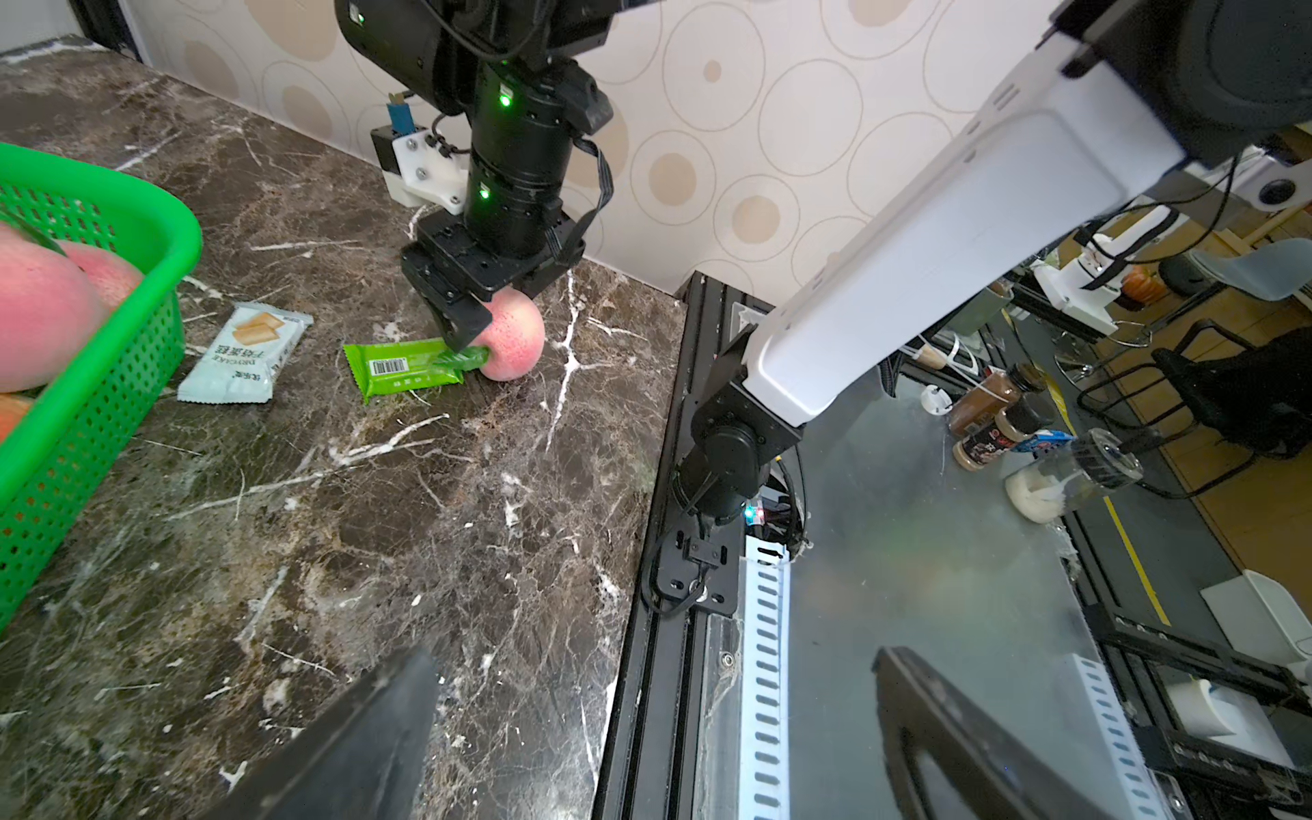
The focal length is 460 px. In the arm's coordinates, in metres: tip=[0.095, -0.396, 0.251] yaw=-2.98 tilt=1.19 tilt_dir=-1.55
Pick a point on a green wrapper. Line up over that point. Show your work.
Green wrapper: at (403, 365)
Where the gripper would land: (517, 764)
Error right in the picture ≈ -0.139 m
Error up in the picture ≈ 0.243 m
Picture right, in the arm's axes = (cos(yaw), sin(yaw)) = (cos(-2.98), sin(-2.98)) = (-0.987, -0.161)
Picture up, in the arm's axes = (-sin(yaw), cos(yaw)) = (0.161, -0.987)
Move = error right · picture right + error up · picture up = -0.139 · (-0.987, -0.161) + 0.243 · (0.161, -0.987) = (0.176, -0.217) m
Target = tip + move = (0.095, -0.396) + (0.176, -0.217) = (0.271, -0.613) m
Length of the move = √(0.176² + (-0.217)²) = 0.279 m
Lined up already (within 0.02 m)? 0.279 ≥ 0.02, so no
